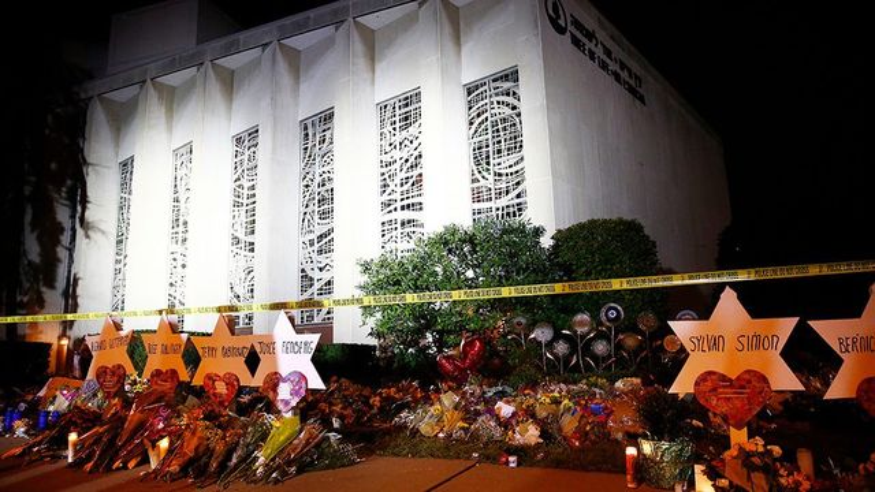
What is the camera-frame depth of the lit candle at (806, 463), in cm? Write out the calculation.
Edge pixels: (806, 448), (811, 479)
True span across the view ~ 20.3 cm
Apparent span = sqrt((811 - 806)**2 + (479 - 448)**2) = 31 px
Focal length ~ 540 px
Depth = focal length * true span / apparent span = 540 * 20.3 / 31 = 353.6 cm
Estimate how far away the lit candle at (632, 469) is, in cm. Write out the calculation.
Edge pixels: (631, 445), (631, 488)
True span across the view ~ 32.4 cm
Apparent span = 488 - 445 = 43 px
Depth = focal length * true span / apparent span = 540 * 32.4 / 43 = 406.9 cm
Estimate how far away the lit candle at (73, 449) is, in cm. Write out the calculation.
Edge pixels: (74, 431), (70, 463)
True span across the view ~ 35.3 cm
Apparent span = sqrt((74 - 70)**2 + (463 - 431)**2) = 32 px
Depth = focal length * true span / apparent span = 540 * 35.3 / 32 = 595.7 cm
